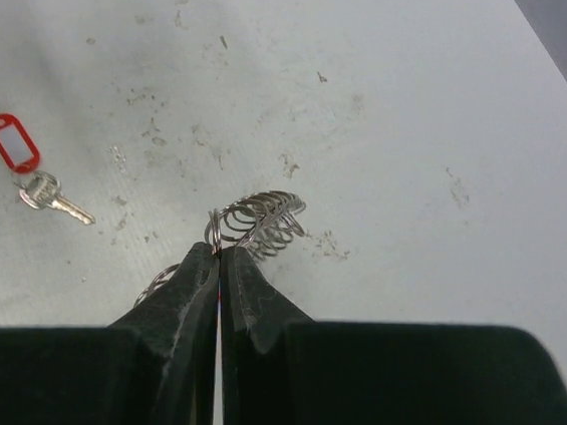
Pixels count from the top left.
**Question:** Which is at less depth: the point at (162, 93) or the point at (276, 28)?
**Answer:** The point at (162, 93) is closest.

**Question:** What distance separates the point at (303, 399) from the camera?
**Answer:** It's 1.4 inches away.

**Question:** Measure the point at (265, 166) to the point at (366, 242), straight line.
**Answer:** About 4.0 inches.

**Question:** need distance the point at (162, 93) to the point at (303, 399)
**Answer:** They're about 13.1 inches apart.

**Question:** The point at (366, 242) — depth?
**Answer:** About 14.2 inches.

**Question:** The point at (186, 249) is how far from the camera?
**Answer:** It's about 12.1 inches away.

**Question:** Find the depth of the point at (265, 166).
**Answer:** 13.7 inches from the camera.

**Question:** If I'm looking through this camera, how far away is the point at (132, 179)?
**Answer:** Roughly 12.1 inches from the viewpoint.

